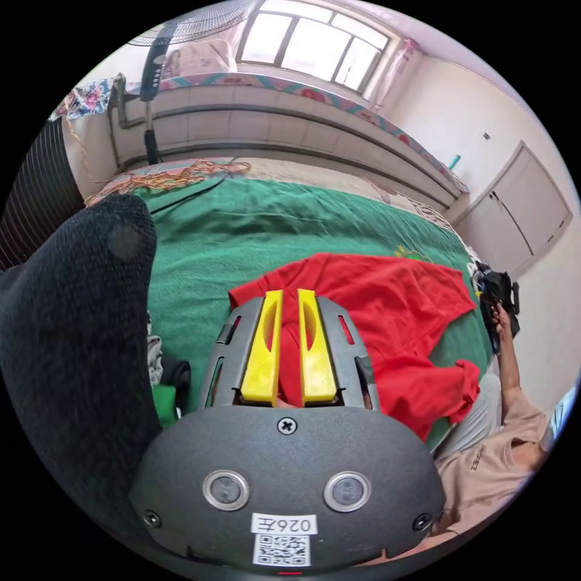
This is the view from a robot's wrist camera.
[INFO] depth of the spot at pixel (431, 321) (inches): 16.4
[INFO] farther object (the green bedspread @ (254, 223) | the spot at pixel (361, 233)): spot at pixel (361, 233)
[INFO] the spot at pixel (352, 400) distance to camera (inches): 2.3
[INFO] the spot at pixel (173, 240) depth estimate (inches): 14.2
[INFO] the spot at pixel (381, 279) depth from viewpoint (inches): 16.4
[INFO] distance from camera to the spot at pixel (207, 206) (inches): 16.0
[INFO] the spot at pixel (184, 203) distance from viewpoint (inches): 15.4
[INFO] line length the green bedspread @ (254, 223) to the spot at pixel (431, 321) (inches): 23.6
